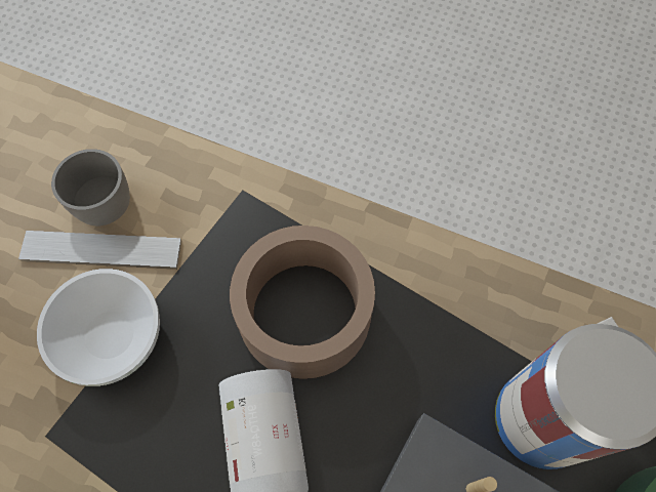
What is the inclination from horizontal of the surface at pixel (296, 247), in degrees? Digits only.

90

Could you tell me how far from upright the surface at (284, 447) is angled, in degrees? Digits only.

55

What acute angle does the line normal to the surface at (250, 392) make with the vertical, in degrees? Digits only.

5

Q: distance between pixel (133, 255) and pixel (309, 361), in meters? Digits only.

0.170

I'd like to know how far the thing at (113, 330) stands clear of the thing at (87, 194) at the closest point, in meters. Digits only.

0.046

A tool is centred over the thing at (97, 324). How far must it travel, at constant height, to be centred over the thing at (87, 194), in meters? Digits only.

0.114

